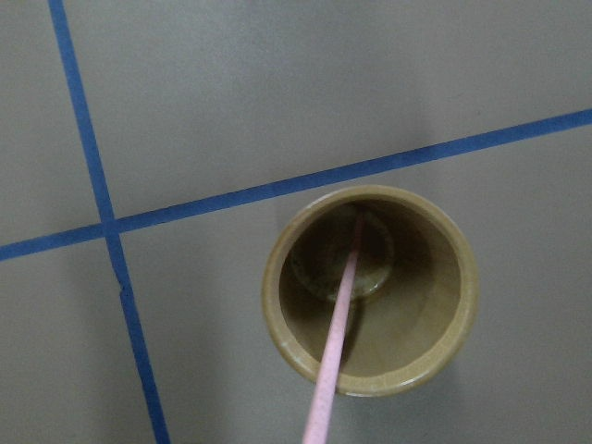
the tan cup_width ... 85 millimeters
